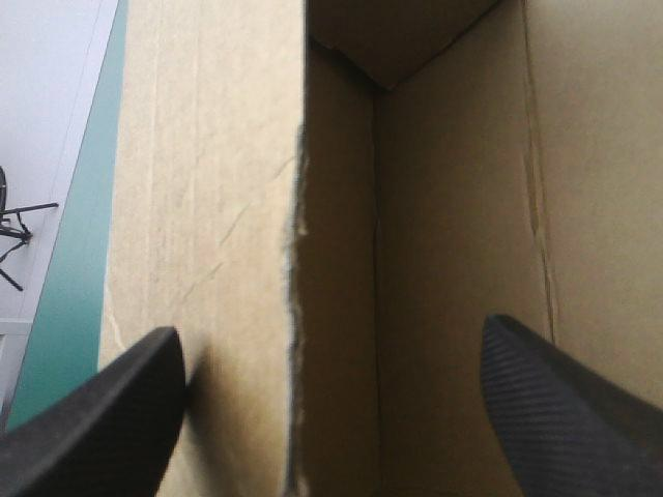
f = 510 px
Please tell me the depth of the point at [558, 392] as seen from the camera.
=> about 3.3 inches
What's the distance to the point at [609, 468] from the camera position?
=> about 2.7 inches
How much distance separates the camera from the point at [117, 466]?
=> about 3.4 inches
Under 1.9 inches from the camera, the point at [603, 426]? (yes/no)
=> no
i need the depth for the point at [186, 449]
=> about 4.8 inches
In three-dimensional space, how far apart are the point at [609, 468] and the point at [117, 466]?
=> about 2.9 inches
